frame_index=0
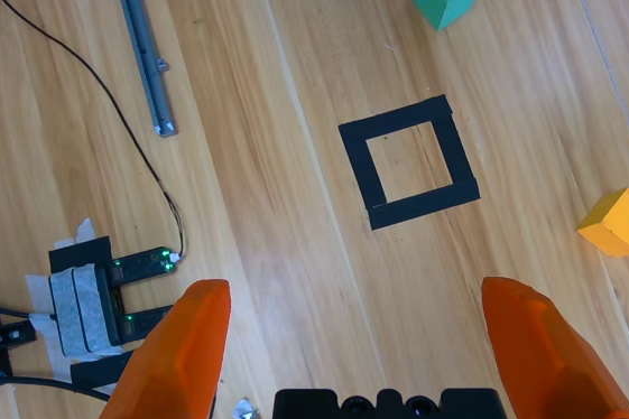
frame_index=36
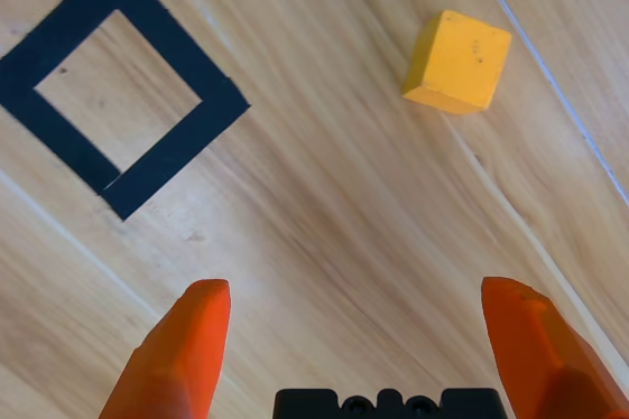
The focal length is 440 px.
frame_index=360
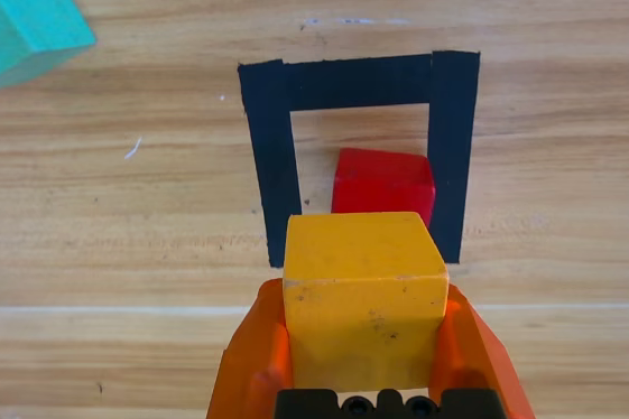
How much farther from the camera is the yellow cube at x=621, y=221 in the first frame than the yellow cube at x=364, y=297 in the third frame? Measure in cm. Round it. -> 23 cm
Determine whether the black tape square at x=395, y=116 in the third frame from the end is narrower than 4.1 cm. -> no
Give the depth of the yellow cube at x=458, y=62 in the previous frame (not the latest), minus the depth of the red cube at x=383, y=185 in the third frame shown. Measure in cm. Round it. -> 6 cm
